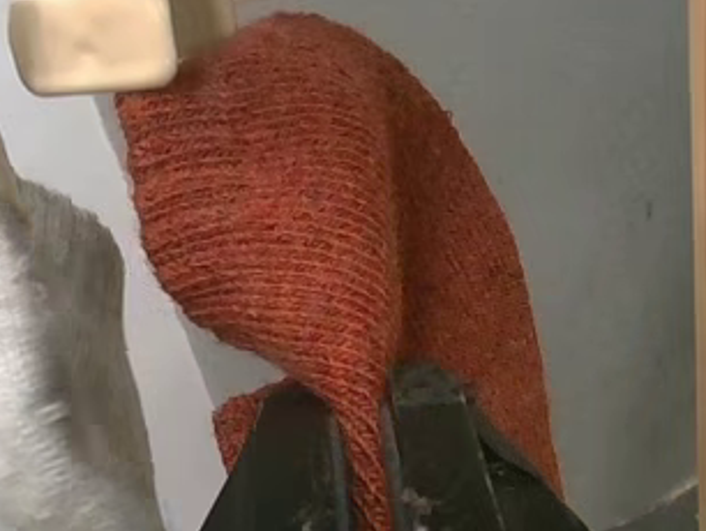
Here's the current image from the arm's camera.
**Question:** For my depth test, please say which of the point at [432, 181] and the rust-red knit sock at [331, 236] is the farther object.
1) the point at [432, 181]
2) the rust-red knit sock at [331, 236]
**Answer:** 1

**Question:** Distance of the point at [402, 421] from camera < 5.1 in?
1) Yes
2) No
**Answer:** 1

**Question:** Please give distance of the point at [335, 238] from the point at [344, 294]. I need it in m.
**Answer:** 0.006 m

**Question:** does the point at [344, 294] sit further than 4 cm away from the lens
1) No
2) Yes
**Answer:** 2

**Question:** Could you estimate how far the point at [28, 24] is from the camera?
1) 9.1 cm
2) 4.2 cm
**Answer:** 1

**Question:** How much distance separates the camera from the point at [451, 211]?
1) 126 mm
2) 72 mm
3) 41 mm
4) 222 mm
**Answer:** 1

